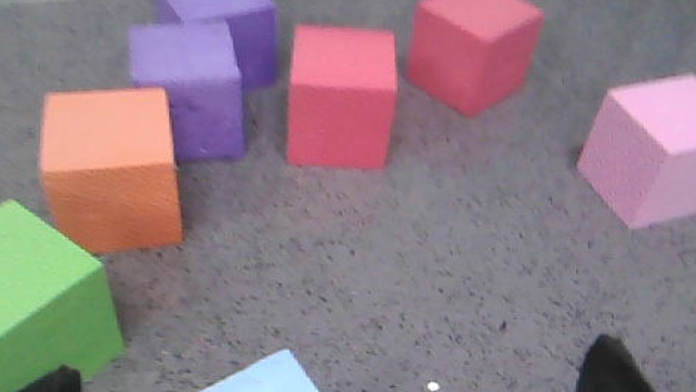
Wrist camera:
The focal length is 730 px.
[request] The big orange cube near (109, 170): how wide (cm)? Leave out the unit.
[reply] 5.9
[request] Say the depth of the big orange cube near (109, 170). (Unit: cm) Leave out the unit.
[reply] 34.0
